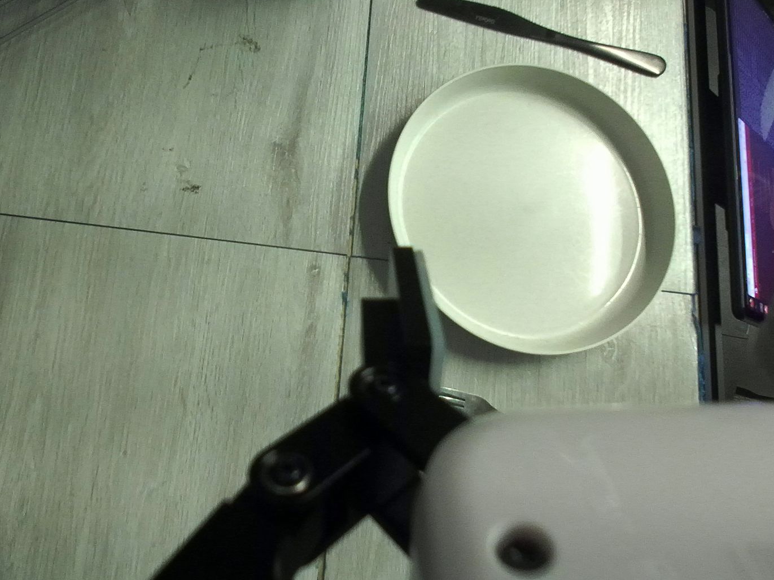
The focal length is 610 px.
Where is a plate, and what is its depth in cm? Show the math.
Pixel: (530, 193)
Edges: (452, 80), (615, 335)
Apparent size = sqrt((615 - 452)^2 + (335 - 80)^2) = 303 px
Physical size ≈ 25.2 cm
Depth = focal length * physical size / apparent size = 610 * 25.2 / 303 = 50.7 cm
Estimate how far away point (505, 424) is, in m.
0.079
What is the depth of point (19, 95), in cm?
49.0
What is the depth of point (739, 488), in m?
0.070
